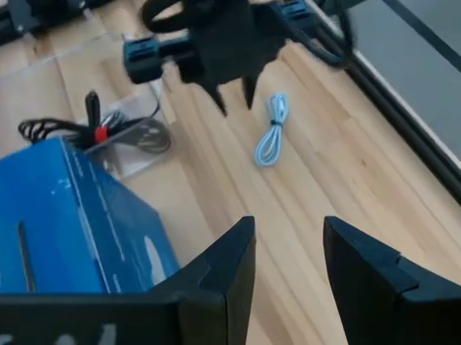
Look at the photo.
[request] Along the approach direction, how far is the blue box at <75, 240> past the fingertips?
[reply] 6.6 centimeters.
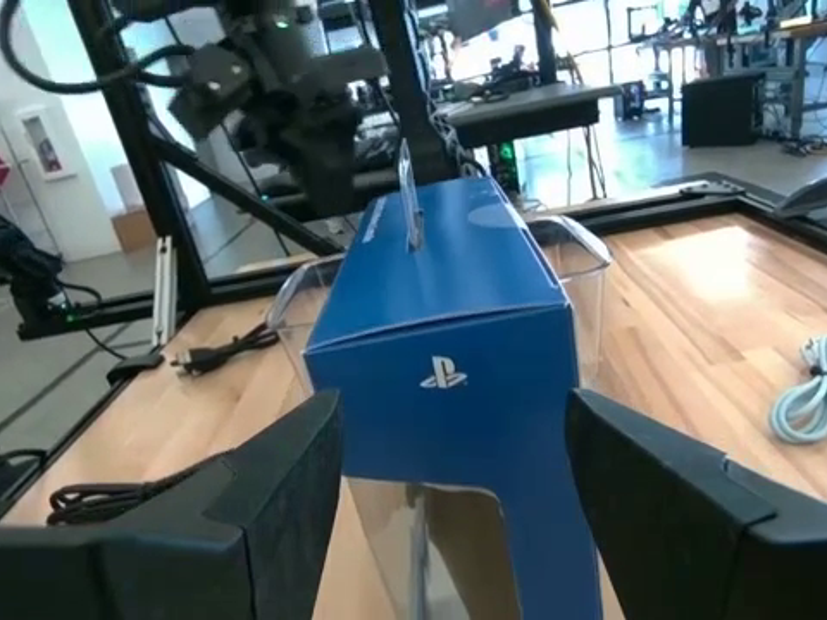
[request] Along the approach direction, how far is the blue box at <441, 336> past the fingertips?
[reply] 2.3 centimeters.
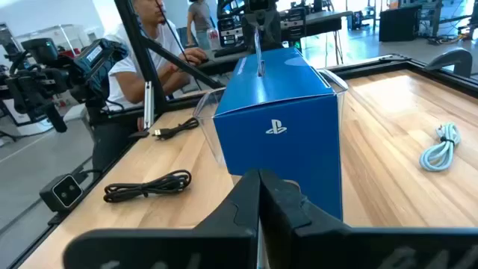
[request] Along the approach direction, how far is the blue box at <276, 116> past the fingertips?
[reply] 2.3 centimeters.
